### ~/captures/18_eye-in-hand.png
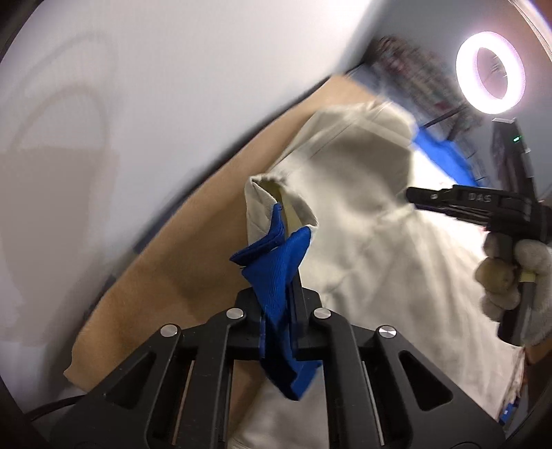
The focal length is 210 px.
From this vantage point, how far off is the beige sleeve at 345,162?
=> ~23.1 cm
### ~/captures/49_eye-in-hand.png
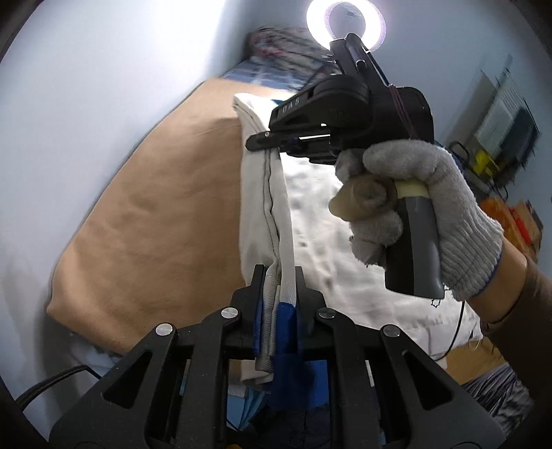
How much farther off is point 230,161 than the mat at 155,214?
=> ~7.3 cm
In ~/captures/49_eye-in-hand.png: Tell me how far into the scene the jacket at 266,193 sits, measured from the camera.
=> ~15.0 cm
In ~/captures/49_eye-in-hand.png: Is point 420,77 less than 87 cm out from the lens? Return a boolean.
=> false
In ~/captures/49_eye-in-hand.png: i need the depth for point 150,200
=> ~23.5 cm
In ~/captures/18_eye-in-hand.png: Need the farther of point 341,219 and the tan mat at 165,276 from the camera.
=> point 341,219
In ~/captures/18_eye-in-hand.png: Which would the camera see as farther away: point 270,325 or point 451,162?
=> point 451,162
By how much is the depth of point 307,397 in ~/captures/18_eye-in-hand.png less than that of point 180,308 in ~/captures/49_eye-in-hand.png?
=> 5.7 cm
